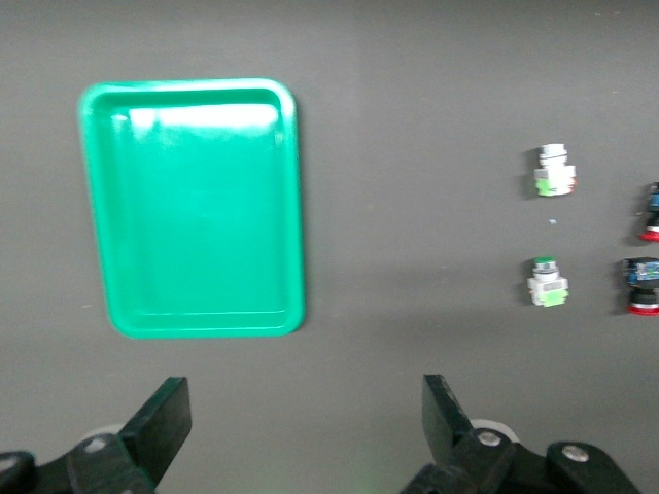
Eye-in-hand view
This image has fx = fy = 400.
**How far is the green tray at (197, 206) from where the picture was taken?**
about 54 cm

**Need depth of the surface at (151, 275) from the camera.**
about 56 cm

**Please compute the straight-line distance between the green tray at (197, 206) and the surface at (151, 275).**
about 12 cm

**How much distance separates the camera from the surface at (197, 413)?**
about 60 cm

